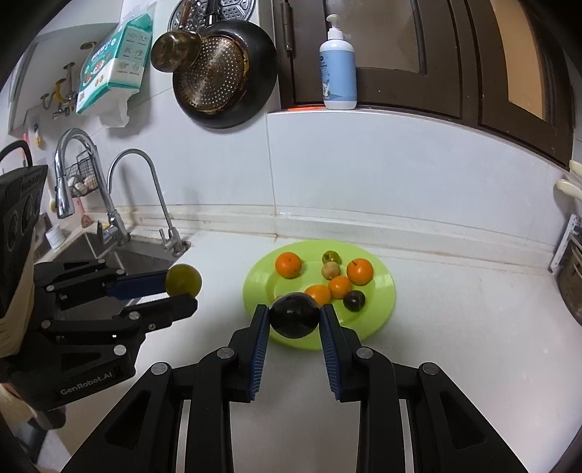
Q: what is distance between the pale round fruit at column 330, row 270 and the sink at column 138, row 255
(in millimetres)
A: Roughly 481 mm in a straight line.
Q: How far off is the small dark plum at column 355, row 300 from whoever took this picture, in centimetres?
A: It's about 27.5 cm away.
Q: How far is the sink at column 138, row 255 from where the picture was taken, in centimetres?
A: It's 48.0 cm away.
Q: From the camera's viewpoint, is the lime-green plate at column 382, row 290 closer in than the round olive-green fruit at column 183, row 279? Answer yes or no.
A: No
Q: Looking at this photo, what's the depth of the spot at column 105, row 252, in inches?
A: Estimated at 19.9 in.
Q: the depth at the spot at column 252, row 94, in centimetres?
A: 29.6 cm.
